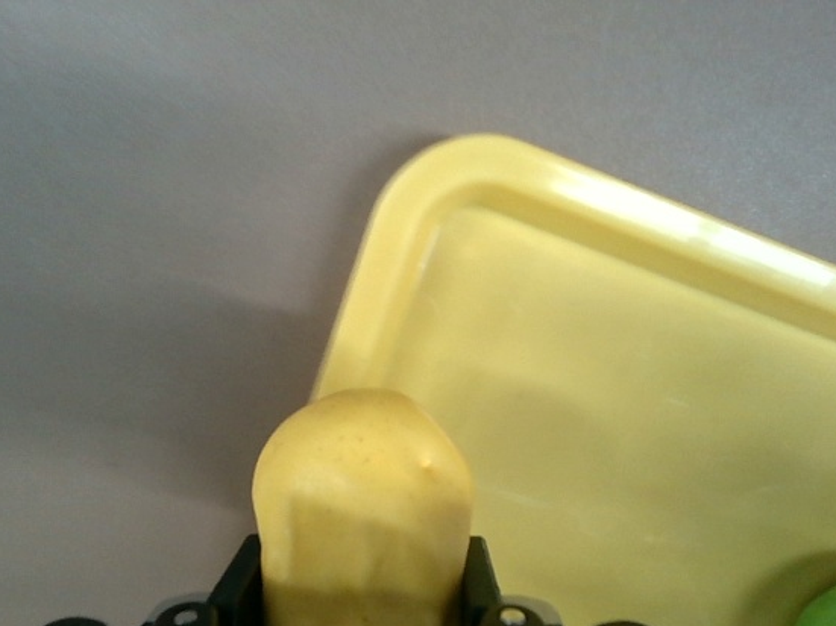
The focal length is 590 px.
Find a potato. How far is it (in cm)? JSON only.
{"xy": [363, 554], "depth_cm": 13.0}
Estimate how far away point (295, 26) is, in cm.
18.9
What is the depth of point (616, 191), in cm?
19.2
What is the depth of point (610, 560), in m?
0.25
